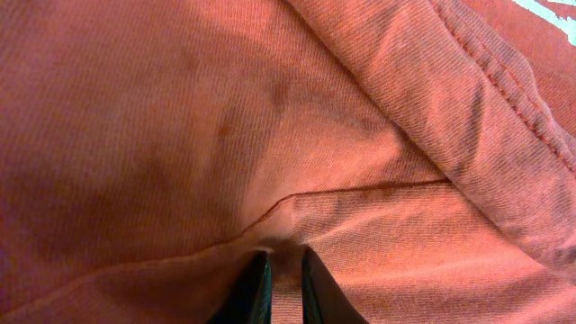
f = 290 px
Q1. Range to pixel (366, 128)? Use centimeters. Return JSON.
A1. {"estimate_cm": 9.5}

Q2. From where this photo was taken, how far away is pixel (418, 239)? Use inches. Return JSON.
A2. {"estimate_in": 4.0}

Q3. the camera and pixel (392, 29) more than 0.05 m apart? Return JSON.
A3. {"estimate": true}

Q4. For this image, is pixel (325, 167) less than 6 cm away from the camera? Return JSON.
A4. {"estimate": false}

